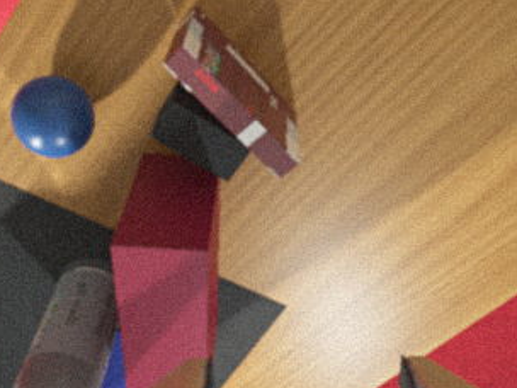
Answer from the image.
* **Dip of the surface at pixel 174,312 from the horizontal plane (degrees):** 0 degrees
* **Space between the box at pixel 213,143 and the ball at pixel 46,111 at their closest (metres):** 0.046 m
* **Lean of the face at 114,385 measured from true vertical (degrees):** 90 degrees
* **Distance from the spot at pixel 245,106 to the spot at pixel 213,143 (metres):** 0.071 m
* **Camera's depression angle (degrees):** 58 degrees
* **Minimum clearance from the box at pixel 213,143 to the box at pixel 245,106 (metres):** 0.014 m
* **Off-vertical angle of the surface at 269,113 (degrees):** 0 degrees
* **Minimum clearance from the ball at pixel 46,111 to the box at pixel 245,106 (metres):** 0.089 m
